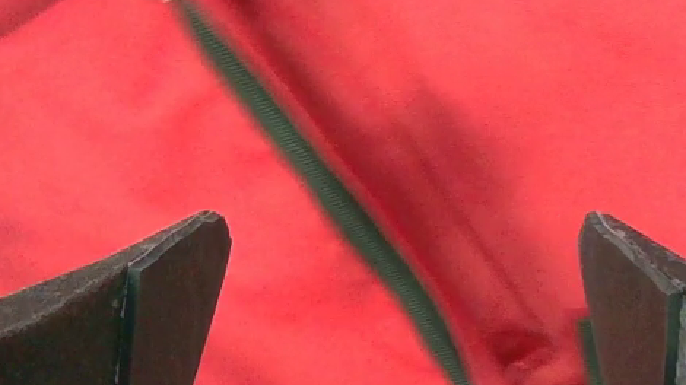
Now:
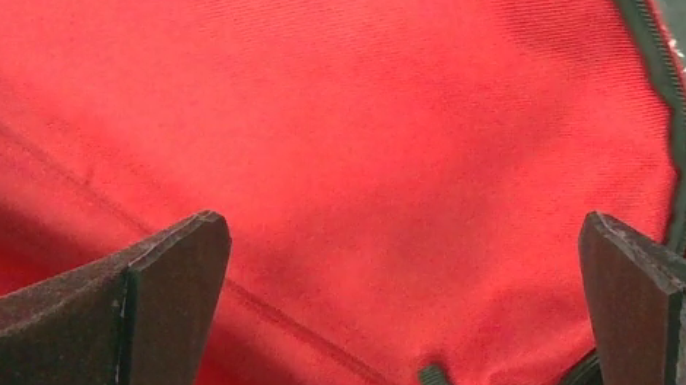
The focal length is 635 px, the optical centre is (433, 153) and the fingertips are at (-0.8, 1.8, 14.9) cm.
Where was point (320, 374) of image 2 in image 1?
[490, 295]
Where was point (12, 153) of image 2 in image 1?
[318, 23]
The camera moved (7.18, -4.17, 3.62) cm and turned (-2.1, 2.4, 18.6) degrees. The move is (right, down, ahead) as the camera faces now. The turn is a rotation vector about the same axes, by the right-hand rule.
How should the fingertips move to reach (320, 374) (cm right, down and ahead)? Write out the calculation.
Same point in image 1: (490, 295)
Lens distortion: small
With the camera's turn undone = (490, 295) rotated by (2.1, -2.4, -18.6) degrees = (502, 250)
Parallax in x = 502 − 320 = 182 px
Pixels from centre = 502 − 433 = 69 px
Depth = (focal length × move right − pixels from centre × move ahead) ÷ parallax = (635 × 7.18 − 69 × 3.62) ÷ 182 = (4559.3 − 249.78) ÷ 182 = 4309.52 ÷ 182 = 23.7 cm
Right of the camera = (x − centre x) × depth ÷ focal length = (320 − 433) × 23.7 ÷ 635 = -4.2 cm
Down from the camera = (y − centre y) × depth ÷ focal length = (374 − 153) × 23.7 ÷ 635 = 8.2 cm
From the fingertips = (right, down, depth) − fingertips = (-4.2, 8.2, 23.7) − (-0.8, 1.8, 14.9) = (-3.4, 6.4, 8.8) cm
If I closed now, would that point be between the fingertips? no
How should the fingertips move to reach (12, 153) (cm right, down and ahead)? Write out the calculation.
Same point in image 1: (318, 23)
Lens distortion: small
With the camera's turn undone = (318, 23) rotated by (2.1, -2.4, -18.6) degrees = (250, 46)
Parallax in x = 250 − 12 = 238 px
Pixels from centre = 250 − 433 = -183 px
Depth = (focal length × move right − pixels from centre × move ahead) ÷ parallax = (635 × 7.18 − (-183) × 3.62) ÷ 238 = (4559.3 − (-662.46)) ÷ 238 = 5221.76 ÷ 238 = 21.9 cm
Right of the camera ≈ -14.7 cm
Down from the camera ≈ 0.0 cm
From the fingertips = (right, down, depth) − fingertips = (-14.7, 0.0, 21.9) − (-0.8, 1.8, 14.9) = (-13.9, -1.8, 7.0) cm
If I closed now, would that point be between the fingertips? no
